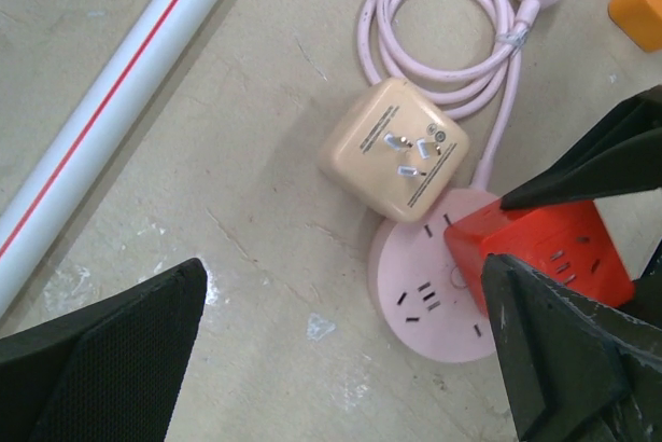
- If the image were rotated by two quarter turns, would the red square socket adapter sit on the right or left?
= left
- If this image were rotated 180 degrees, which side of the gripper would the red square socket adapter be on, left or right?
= left
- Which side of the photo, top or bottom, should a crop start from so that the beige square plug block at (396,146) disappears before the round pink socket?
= top
